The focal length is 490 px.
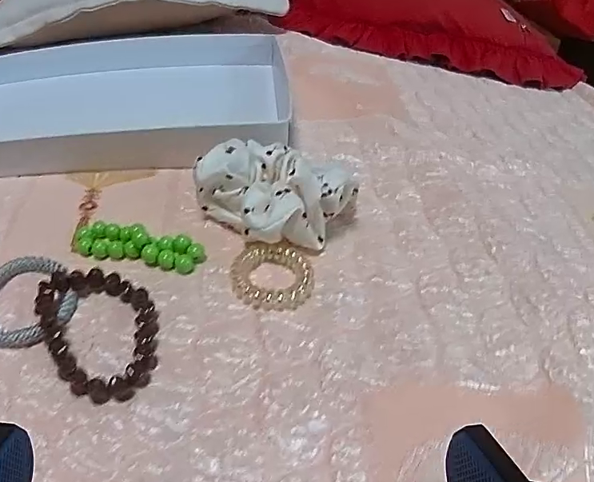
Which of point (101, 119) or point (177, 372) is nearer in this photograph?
point (177, 372)

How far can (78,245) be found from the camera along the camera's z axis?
0.249 metres

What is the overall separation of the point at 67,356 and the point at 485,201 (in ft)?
0.880

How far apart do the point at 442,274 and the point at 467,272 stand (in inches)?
0.61

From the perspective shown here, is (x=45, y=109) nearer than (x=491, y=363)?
No

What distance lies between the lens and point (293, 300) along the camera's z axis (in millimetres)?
234

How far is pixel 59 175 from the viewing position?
31.2 cm

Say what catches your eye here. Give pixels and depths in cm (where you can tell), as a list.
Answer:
- white dotted scrunchie (274, 194): 24.7 cm
- gold coil tie (272, 276)
- empty white tray (66, 157): 30.5 cm
- grey ring (10, 313)
- brown bead bracelet (99, 337)

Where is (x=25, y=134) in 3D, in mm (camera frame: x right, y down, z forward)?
(-220, -93, 356)

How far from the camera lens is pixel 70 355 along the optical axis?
0.194m

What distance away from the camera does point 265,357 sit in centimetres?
20.8

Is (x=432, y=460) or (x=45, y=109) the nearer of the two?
(x=432, y=460)

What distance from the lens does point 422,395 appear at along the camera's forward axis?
0.198 meters

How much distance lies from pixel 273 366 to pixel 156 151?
17.5 cm

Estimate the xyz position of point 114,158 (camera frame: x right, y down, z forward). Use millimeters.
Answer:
(-120, -57, 311)

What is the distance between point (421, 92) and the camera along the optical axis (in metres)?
0.458

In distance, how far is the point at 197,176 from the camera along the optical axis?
0.259 meters

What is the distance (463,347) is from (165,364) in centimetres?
13.6
